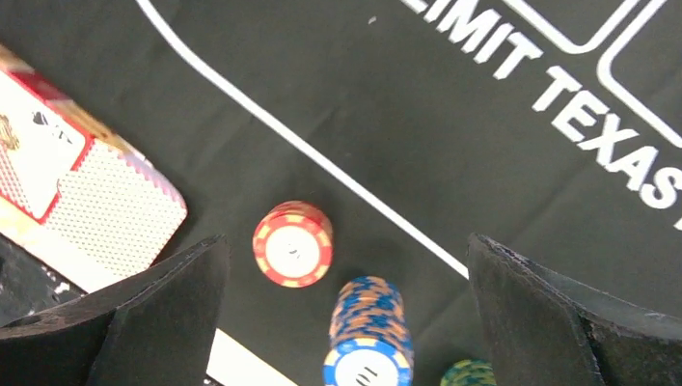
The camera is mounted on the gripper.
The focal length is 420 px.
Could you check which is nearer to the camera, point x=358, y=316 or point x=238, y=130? Point x=358, y=316.
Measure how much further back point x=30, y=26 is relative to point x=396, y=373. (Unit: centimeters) 4.8 cm.
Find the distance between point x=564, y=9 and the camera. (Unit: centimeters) 20.5 cm.
